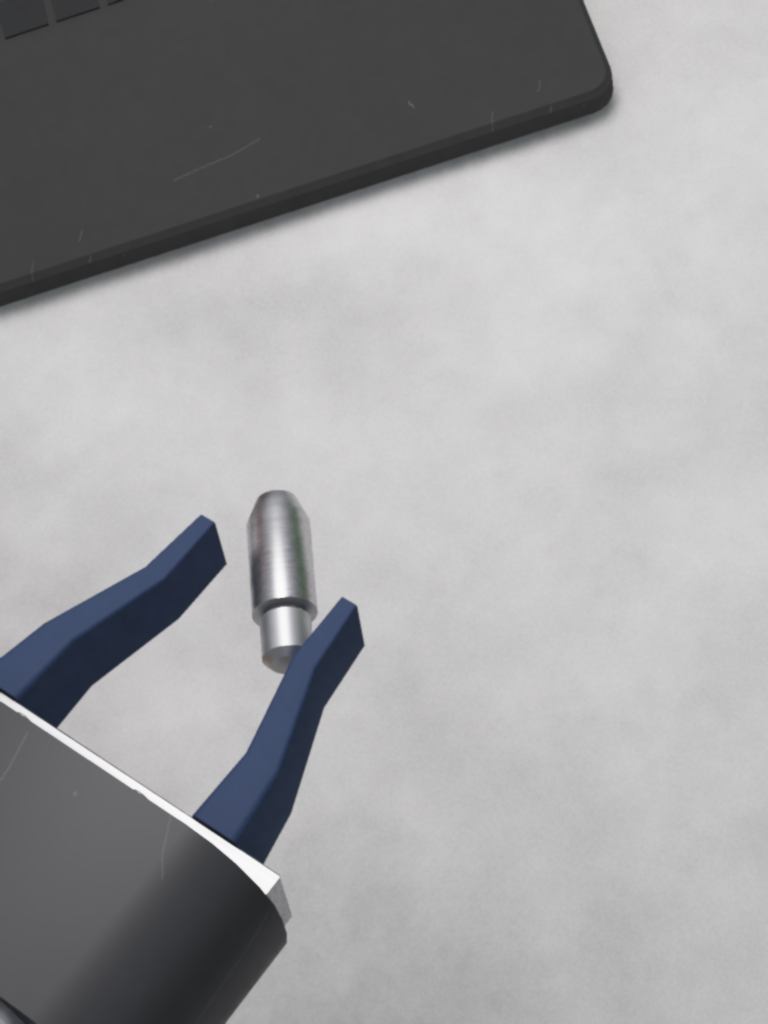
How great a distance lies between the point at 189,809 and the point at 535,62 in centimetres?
27.1

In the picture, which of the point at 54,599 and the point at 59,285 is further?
the point at 59,285

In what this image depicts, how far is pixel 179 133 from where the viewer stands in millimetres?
675

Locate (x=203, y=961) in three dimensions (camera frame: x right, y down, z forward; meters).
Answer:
(-0.037, 0.093, 0.412)

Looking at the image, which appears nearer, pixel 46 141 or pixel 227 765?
pixel 227 765

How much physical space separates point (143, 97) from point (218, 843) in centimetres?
33.3

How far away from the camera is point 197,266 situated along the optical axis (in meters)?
0.667

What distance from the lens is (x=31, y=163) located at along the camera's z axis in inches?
26.76

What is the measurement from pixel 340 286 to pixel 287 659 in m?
0.219

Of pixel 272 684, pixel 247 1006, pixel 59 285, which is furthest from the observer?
pixel 59 285

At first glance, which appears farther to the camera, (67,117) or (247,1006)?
(67,117)

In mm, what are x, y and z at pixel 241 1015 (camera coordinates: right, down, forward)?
(-40, 142, 565)

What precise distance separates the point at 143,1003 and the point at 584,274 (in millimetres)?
317

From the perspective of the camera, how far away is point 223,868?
41.6cm

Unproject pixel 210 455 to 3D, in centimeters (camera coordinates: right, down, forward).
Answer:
(-5.5, -1.8, 63.8)

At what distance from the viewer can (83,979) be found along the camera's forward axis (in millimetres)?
402

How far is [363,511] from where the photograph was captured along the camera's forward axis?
24.48 inches

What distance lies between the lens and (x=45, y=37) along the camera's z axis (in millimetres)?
700

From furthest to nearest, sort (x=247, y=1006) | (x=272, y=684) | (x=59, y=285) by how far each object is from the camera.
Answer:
1. (x=59, y=285)
2. (x=272, y=684)
3. (x=247, y=1006)

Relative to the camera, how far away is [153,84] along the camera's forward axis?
68.5cm

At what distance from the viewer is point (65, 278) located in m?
0.666

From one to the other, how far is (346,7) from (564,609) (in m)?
0.230

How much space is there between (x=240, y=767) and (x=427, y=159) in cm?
28.5
